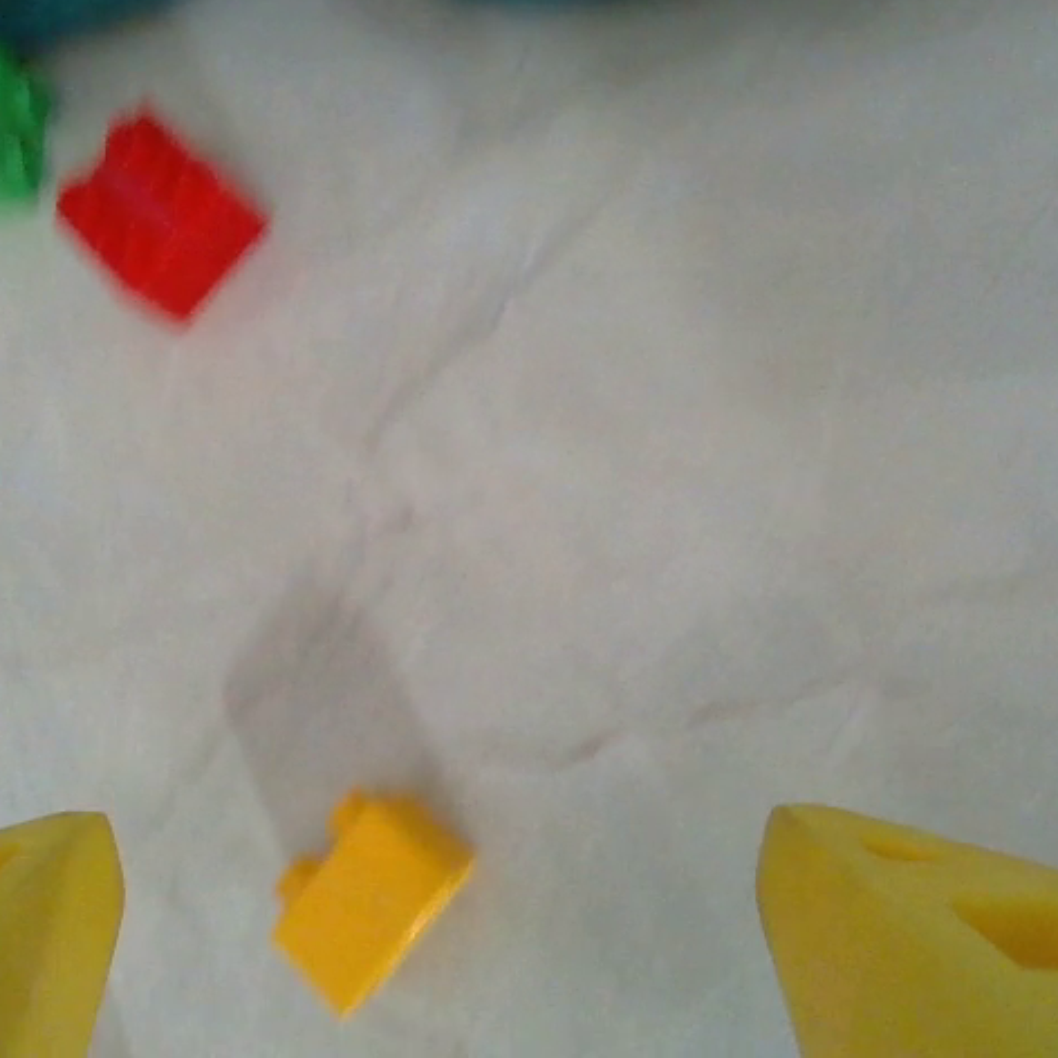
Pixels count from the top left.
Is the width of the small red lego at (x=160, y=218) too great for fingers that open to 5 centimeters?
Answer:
No
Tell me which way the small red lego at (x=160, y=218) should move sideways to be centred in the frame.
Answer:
right
